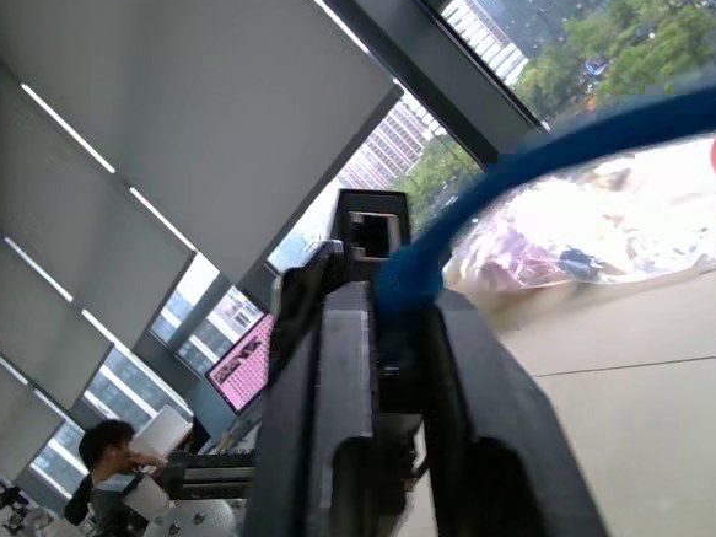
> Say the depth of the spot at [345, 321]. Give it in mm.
About 75 millimeters
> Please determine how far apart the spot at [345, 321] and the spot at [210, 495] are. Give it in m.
About 0.126 meters
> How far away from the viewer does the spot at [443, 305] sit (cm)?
About 7.8 centimeters
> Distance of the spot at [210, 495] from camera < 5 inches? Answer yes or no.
No
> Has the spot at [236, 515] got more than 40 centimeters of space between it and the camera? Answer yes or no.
No
